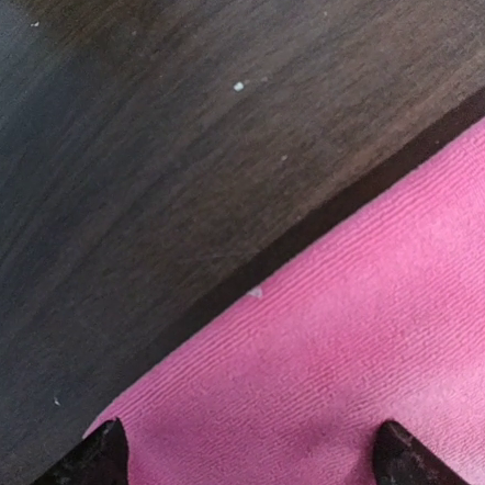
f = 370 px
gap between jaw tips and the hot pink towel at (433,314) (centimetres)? about 6.1 cm
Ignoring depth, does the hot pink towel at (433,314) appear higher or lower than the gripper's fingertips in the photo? higher
